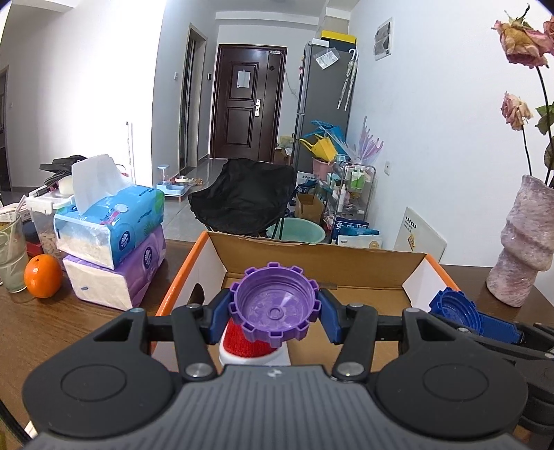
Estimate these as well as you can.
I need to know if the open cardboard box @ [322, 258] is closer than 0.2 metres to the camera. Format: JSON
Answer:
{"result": false}
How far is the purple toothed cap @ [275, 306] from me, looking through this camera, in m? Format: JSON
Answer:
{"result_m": 0.15}
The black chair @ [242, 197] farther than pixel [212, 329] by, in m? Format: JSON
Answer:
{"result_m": 1.48}
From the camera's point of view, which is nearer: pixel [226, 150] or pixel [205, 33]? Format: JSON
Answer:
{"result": "pixel [205, 33]"}
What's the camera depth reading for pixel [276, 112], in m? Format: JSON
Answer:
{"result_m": 4.11}
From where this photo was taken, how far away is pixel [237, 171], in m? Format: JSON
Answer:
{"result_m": 1.58}
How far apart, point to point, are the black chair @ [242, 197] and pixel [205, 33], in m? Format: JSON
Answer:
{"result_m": 3.17}
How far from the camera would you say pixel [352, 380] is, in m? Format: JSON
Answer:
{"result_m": 0.06}
